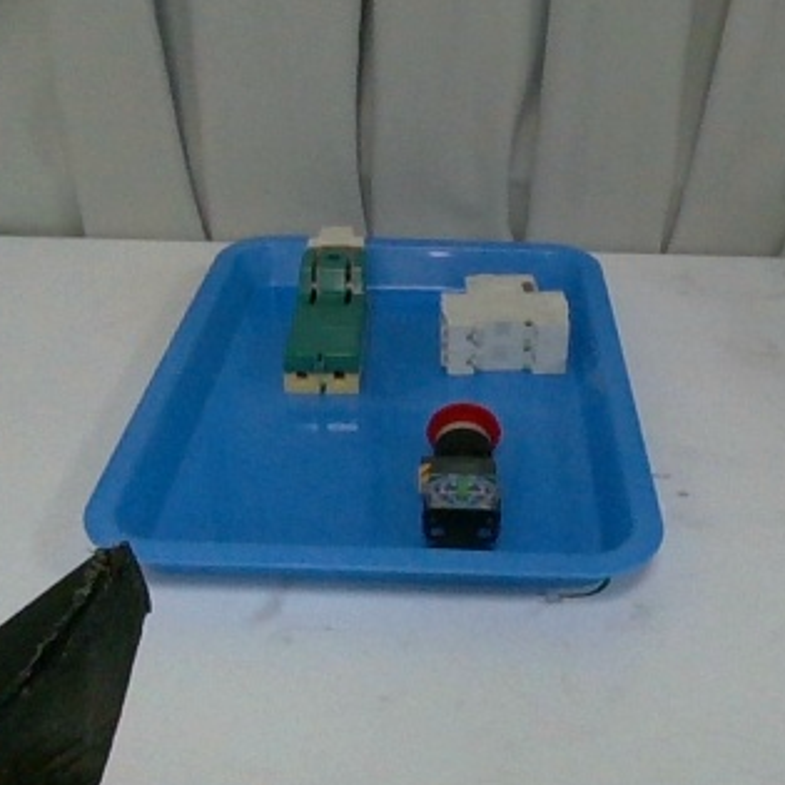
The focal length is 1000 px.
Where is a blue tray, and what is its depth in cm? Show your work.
Location: (233, 477)
Endpoints: (143, 398), (636, 421)
Size in pixels = √((636 − 143)² + (421 − 398)²) = 494 px
Physical size ≈ 26.0 cm
Depth = focal length × physical size ÷ size in pixels = 1000 × 26.0 ÷ 494 = 52.6 cm
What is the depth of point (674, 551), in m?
0.483
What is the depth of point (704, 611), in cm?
44.9
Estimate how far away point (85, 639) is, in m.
0.086
